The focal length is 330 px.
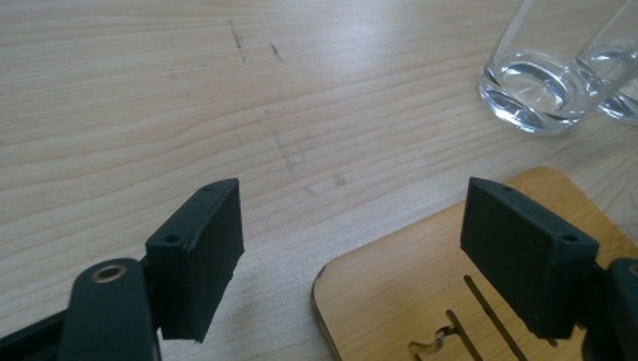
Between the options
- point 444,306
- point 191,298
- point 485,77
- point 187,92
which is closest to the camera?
point 191,298

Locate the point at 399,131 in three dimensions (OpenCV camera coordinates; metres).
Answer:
(0.045, -0.027, 0.183)

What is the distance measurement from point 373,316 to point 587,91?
18.5cm

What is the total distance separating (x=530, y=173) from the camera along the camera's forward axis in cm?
16.1

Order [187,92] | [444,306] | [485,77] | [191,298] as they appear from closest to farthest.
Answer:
[191,298] < [444,306] < [187,92] < [485,77]

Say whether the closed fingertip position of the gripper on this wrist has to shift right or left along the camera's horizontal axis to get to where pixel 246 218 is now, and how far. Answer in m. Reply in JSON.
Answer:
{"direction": "left", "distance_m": 0.042}

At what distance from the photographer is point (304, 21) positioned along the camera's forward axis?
0.229 metres

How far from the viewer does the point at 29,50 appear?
184mm

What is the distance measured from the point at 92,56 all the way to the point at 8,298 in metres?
0.135

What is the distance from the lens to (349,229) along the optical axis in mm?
148

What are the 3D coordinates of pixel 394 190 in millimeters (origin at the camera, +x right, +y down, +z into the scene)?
(37, 5, 162)

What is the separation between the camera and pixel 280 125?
176 millimetres

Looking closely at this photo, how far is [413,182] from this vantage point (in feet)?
0.543

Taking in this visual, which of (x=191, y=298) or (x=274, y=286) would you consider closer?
(x=191, y=298)

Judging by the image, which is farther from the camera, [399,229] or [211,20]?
[211,20]

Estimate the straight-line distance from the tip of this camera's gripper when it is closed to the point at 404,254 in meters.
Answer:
0.037

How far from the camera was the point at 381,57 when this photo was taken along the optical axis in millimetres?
217

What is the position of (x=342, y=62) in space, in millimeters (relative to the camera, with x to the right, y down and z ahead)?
(14, -76, 210)

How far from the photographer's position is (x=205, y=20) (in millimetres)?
217

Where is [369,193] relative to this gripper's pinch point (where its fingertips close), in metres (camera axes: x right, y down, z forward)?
(0.014, -0.001, 0.046)

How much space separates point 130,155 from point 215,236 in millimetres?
106

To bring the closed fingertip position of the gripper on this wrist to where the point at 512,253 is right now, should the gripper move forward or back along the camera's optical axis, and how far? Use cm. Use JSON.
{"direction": "back", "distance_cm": 3.5}

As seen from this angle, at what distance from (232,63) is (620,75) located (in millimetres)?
212

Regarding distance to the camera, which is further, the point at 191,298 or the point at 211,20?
the point at 211,20

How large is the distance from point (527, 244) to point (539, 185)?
10.4cm

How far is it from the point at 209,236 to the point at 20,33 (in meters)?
0.214

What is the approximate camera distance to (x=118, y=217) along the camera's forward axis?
13.9 centimetres
